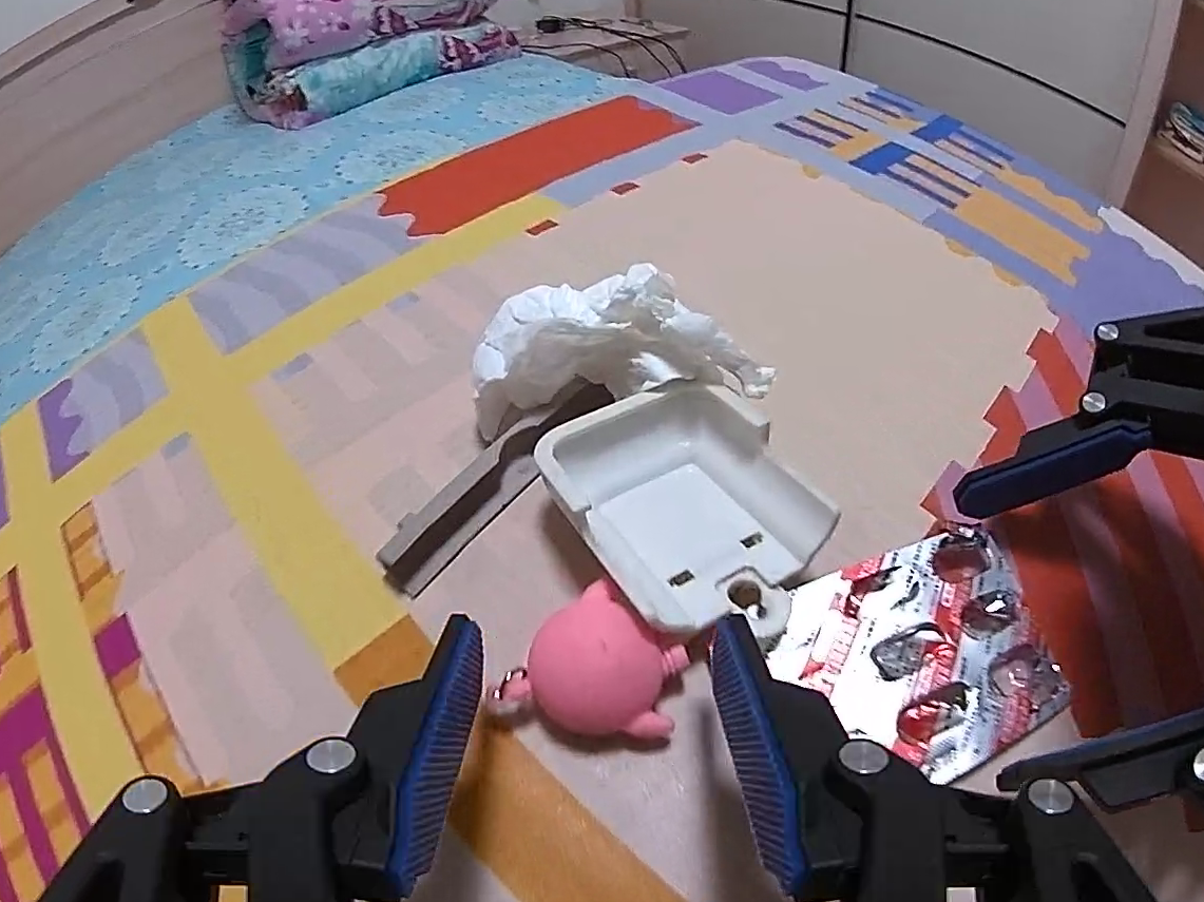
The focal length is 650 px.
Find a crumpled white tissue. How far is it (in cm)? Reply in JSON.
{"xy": [604, 333], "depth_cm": 16.6}
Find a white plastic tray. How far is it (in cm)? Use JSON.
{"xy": [677, 502], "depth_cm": 16.2}
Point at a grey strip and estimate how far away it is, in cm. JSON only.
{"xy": [456, 513], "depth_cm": 16.7}
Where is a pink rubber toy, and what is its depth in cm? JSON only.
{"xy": [598, 687], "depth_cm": 12.7}
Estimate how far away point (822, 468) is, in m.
0.184
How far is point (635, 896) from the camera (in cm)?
11.6
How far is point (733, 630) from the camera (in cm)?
11.3
